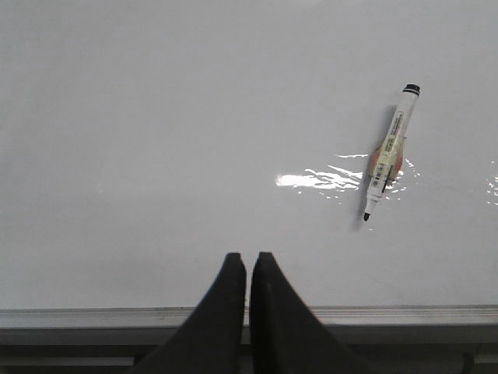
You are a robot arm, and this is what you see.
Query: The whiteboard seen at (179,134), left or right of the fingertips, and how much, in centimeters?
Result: 6.8 cm left
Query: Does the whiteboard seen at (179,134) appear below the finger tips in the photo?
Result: no
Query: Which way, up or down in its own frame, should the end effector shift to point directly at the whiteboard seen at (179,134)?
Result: down
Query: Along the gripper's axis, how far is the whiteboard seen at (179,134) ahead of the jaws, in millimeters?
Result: 288 mm
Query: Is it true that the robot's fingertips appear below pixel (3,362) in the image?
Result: no
